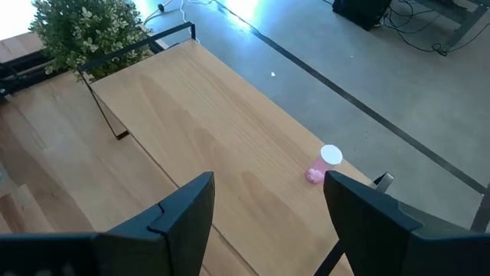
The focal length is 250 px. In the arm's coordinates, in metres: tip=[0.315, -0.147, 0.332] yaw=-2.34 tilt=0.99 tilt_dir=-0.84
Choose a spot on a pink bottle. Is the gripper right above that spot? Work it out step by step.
Pink bottle: at (329, 159)
Going straight down, the gripper lands at: (241, 261)
Gap right in the image ~ 0.094 m
Gap up in the image ~ 0.095 m
Image right, in the arm's axes = (cos(yaw), sin(yaw)) = (cos(-2.34), sin(-2.34)) = (-0.696, -0.718)
Image up, in the arm's axes = (-sin(yaw), cos(yaw)) = (0.718, -0.696)
Move = gap right * image right + gap up * image up = 0.094 * (-0.696, -0.718) + 0.095 * (0.718, -0.696) = (0.003, -0.134) m
Target = tip + move = (0.315, -0.147) + (0.003, -0.134) = (0.318, -0.281) m
Distance to move = sqrt(0.003**2 + (-0.134)**2) = 0.134 m
Lined up (within 0.02 m)? 0.134 >= 0.02, so no
